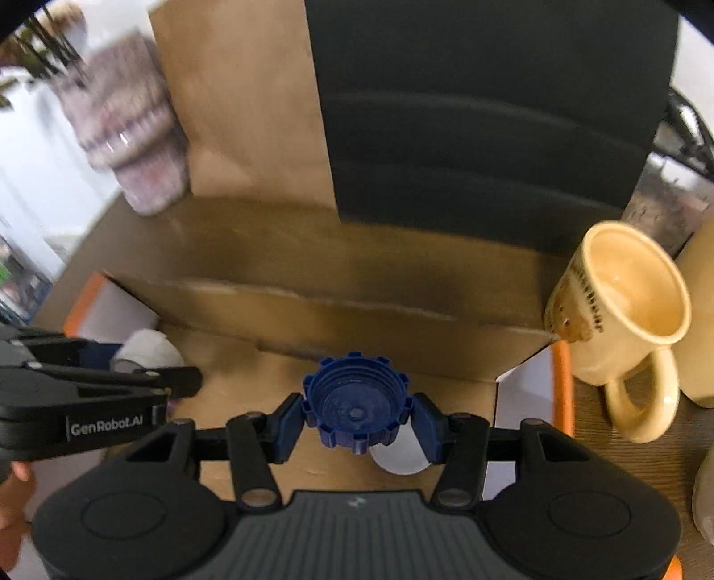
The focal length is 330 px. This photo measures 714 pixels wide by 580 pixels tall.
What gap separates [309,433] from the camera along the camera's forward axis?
207 mm

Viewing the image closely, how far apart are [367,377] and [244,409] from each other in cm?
11.1

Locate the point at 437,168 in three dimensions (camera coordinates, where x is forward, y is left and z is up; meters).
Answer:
(0.233, -0.062, 0.120)

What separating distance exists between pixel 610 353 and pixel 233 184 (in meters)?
0.388

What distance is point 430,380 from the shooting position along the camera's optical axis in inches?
8.47

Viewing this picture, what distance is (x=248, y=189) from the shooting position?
13.13 inches

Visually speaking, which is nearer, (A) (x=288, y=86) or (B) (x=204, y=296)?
(B) (x=204, y=296)

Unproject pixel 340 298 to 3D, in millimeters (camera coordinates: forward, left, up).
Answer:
(263, 14, 19)

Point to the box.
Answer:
[339, 321]

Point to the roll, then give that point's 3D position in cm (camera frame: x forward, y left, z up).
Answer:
(147, 348), at (16.4, 12.2, -1.5)

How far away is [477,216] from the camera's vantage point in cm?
25.9

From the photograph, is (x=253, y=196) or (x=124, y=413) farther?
(x=253, y=196)

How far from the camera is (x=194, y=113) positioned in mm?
283

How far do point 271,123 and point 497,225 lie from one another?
22.4 cm

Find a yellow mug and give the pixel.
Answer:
(625, 312)

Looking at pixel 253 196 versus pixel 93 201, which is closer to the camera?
pixel 253 196

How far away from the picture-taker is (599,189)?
0.192m

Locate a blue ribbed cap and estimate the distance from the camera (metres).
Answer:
(355,404), 0.146 metres

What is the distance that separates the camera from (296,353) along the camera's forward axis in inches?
9.25

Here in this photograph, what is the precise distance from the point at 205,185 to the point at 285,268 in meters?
0.187

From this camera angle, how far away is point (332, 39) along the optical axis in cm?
16.2
